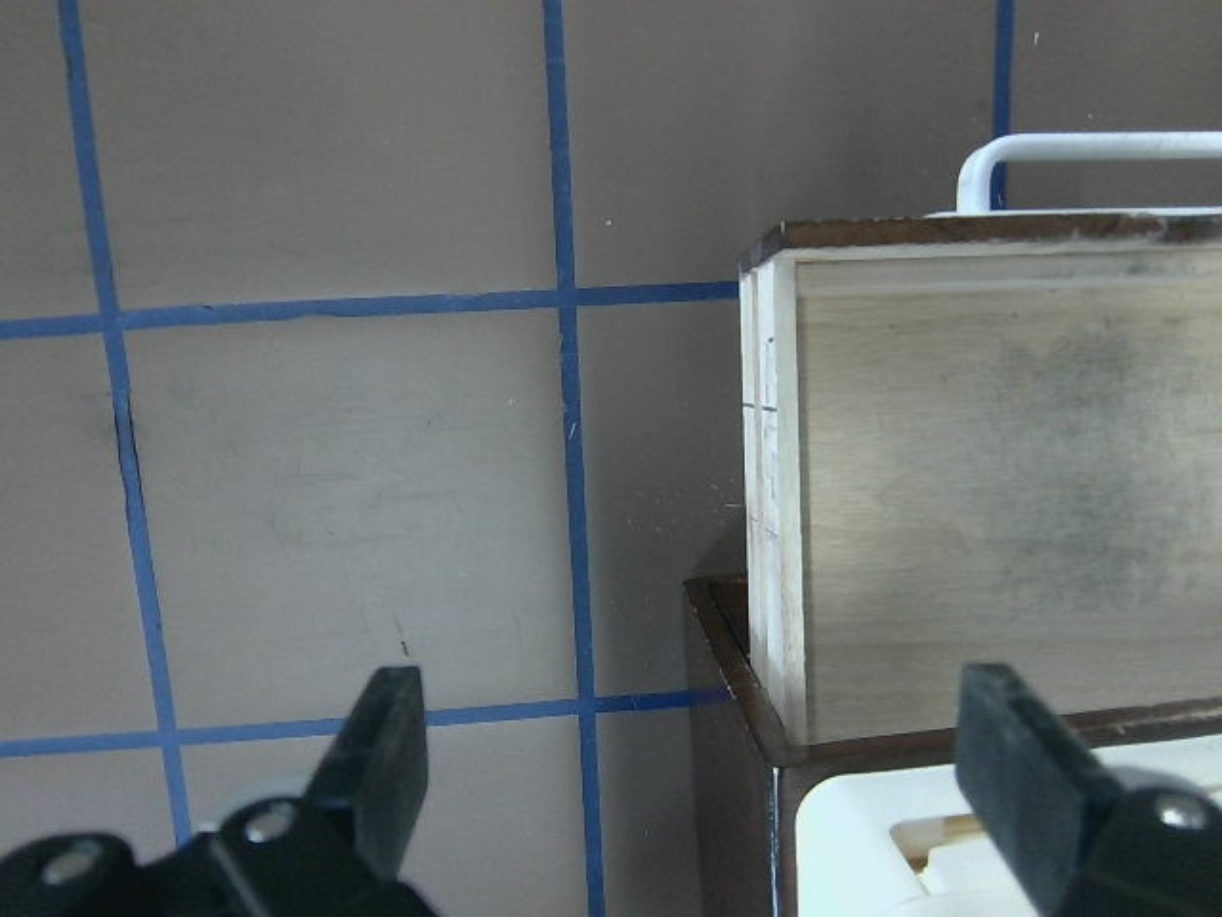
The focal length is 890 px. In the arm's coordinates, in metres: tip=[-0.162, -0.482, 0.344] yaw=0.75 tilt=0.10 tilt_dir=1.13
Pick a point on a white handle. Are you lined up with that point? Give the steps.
White handle: at (1190, 144)
Going straight down, the gripper lands at: (602, 423)
Gap right in the picture ~ 0.228 m
Gap up in the picture ~ 0.123 m
Picture right, in the arm's axes = (cos(yaw), sin(yaw)) = (cos(0.75), sin(0.75)) = (0.732, 0.682)
Picture up, in the arm's axes = (-sin(yaw), cos(yaw)) = (-0.682, 0.732)
Move = gap right * picture right + gap up * picture up = 0.228 * (0.732, 0.682) + 0.123 * (-0.682, 0.732) = (0.083, 0.246) m
New position = tip + move = (-0.162, -0.482) + (0.083, 0.246) = (-0.079, -0.236) m
Distance to move = sqrt(0.083**2 + 0.246**2) = 0.260 m
Lined up (within 0.02 m)? 0.260 >= 0.02, so no
